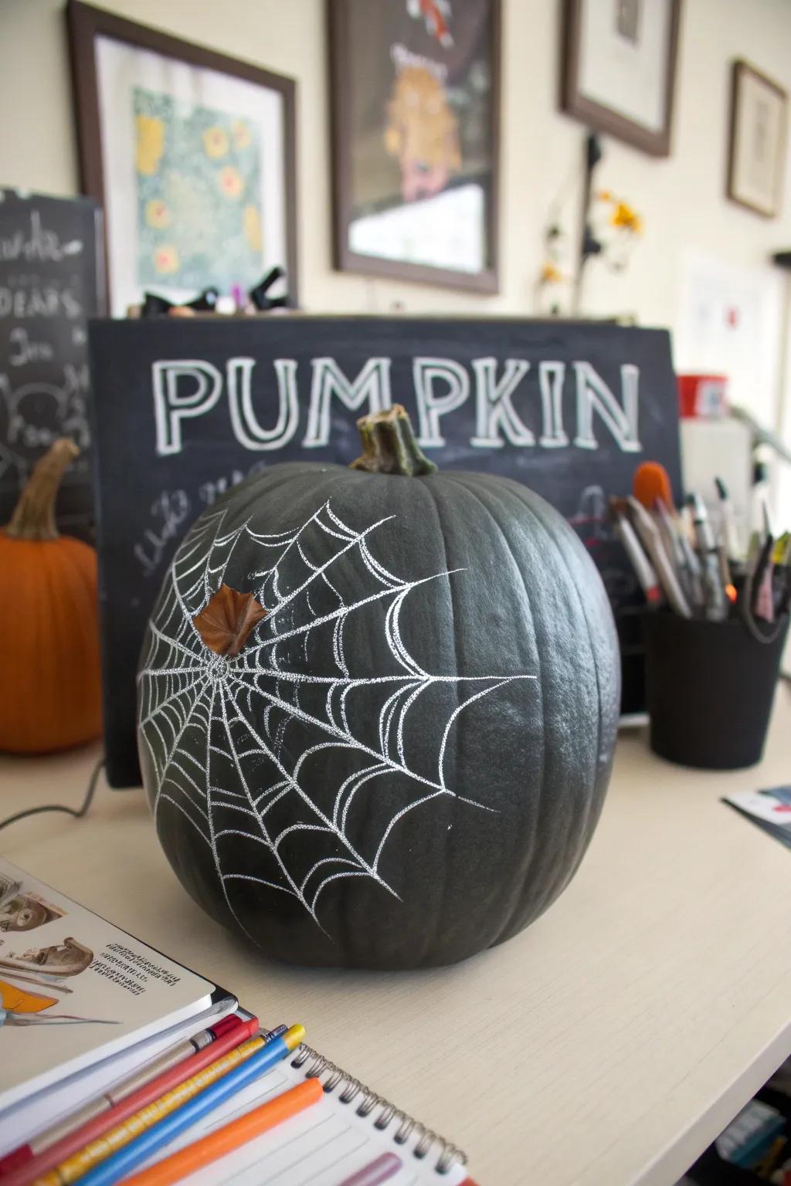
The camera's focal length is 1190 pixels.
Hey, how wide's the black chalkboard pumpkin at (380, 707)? 264 millimeters, roughly.
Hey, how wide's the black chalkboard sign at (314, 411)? 407 millimeters, roughly.
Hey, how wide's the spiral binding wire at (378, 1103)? 12 millimeters, roughly.
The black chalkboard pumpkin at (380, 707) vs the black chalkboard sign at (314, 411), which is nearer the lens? The black chalkboard pumpkin is closer to the camera.
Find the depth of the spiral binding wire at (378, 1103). It's roughly 513 millimeters from the lens.
